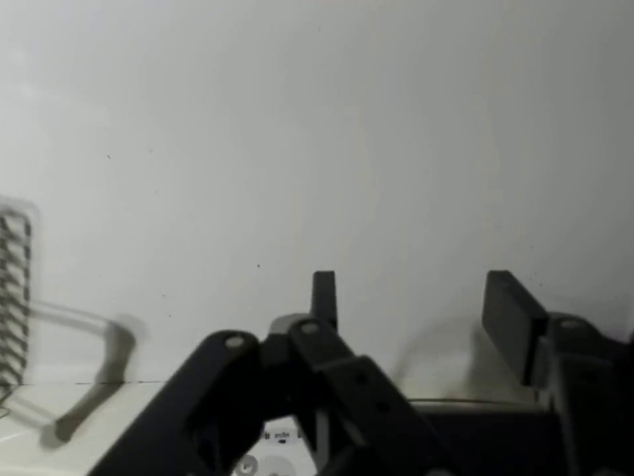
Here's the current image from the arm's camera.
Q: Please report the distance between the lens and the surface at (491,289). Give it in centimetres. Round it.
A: Somewhere near 16 centimetres.
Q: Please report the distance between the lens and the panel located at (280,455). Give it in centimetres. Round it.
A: I'd say 40 centimetres.
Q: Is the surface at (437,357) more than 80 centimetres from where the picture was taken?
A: nope
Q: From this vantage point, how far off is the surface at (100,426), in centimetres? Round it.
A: Roughly 42 centimetres from the viewpoint.
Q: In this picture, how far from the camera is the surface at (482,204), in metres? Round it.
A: The depth is 0.40 metres.
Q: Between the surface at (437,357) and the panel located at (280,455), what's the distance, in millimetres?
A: Straight line: 167 millimetres.
